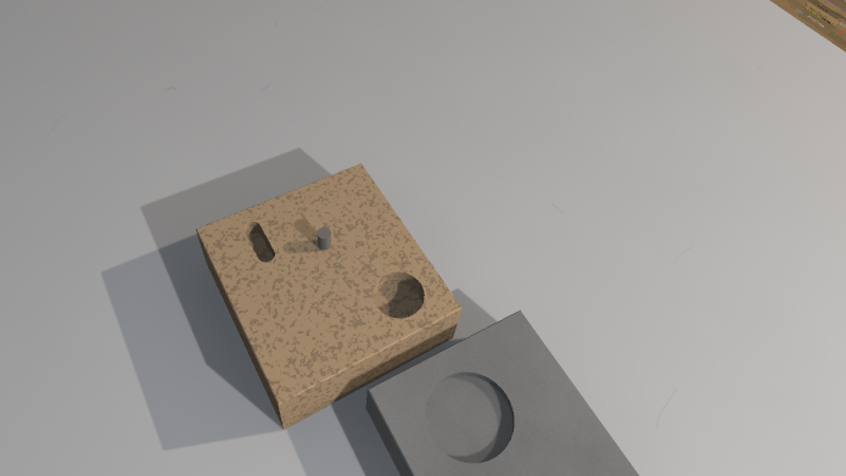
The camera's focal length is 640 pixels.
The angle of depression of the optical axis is 56°.
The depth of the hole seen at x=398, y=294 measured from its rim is 0.4 inches.
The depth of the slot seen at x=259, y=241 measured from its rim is 0.4 inches.
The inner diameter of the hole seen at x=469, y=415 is 1.4 inches.
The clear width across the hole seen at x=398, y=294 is 0.9 inches.
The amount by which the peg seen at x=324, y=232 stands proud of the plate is 0.4 inches.
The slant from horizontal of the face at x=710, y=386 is 0°.
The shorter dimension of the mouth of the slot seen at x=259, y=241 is 0.3 inches.
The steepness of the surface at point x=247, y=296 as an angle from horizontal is 0°.
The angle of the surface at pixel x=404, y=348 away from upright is 0°.
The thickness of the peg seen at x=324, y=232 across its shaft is 0.2 inches.
